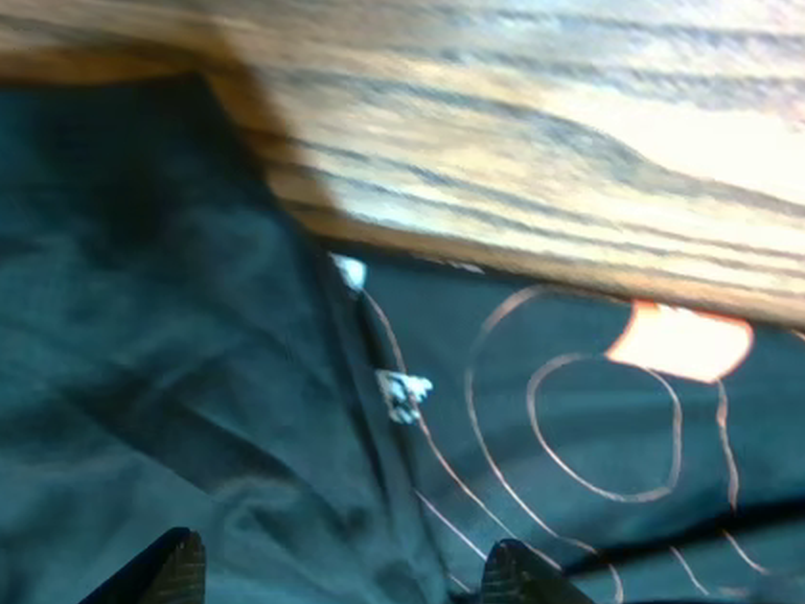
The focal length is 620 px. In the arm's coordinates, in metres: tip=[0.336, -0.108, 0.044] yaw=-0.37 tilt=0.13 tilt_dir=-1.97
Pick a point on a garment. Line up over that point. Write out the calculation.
Garment: at (64, 351)
Spot straight below the gripper: (346, 388)
Error right in the image ≈ -0.057 m
Error up in the image ≈ 0.009 m
Image right, in the arm's axes = (cos(yaw), sin(yaw)) = (cos(-0.37), sin(-0.37)) = (0.932, -0.362)
Image up, in the arm's axes = (-sin(yaw), cos(yaw)) = (0.362, 0.932)
Move = error right × image right + error up × image up = -0.057 × (0.932, -0.362) + 0.009 × (0.362, 0.932) = (-0.050, 0.029) m
Target = tip + move = (0.336, -0.108) + (-0.050, 0.029) = (0.286, -0.079) m
Length of the move = √((-0.050)² + 0.029²) = 0.058 m
Lined up before moving (within 0.02 m)? 0.058 ≥ 0.02, so no
